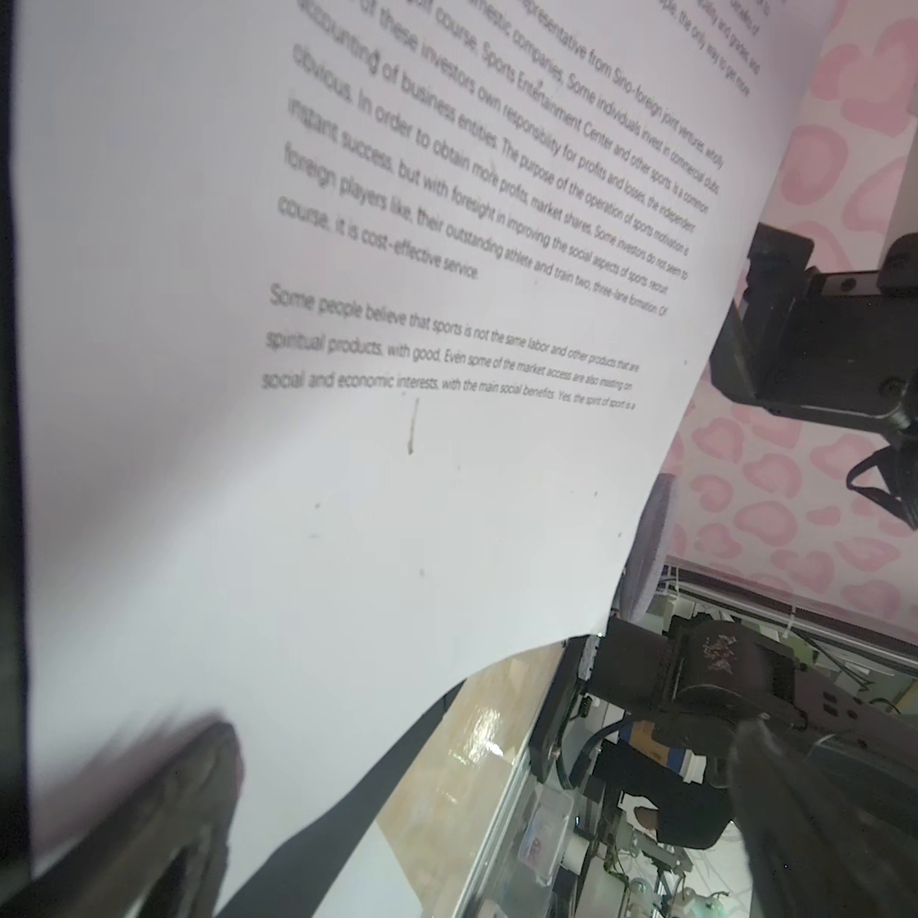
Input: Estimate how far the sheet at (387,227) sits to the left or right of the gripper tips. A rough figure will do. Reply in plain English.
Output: It's 15 mm left.
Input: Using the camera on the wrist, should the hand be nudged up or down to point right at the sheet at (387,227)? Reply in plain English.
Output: Up, toward the sheet at (387,227).
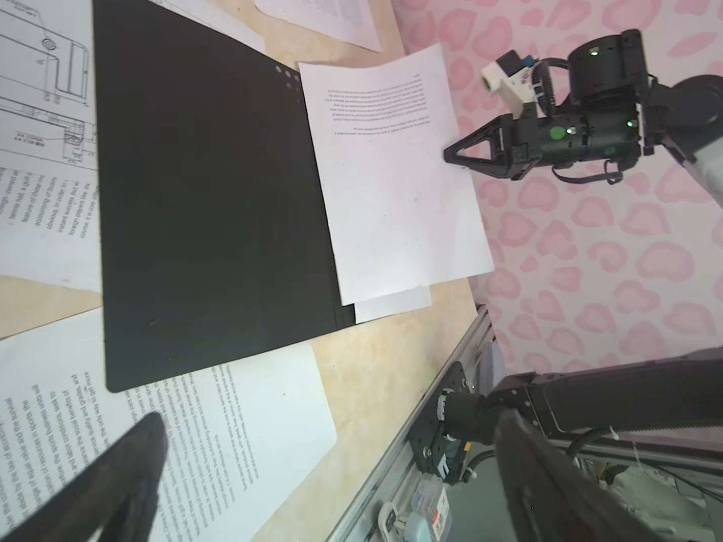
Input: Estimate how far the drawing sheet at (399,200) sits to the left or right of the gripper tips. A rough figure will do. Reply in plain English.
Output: It's 99 mm right.
